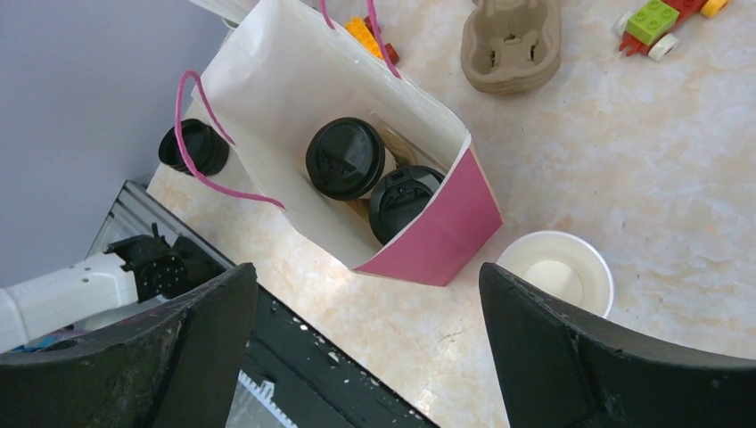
need width of the black lid at <345, 160>
[metres] Format: JSON -> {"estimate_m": 0.086}
From the camera, how far is the black lid at <345, 160>? [metres] Format: JSON -> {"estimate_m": 0.405}
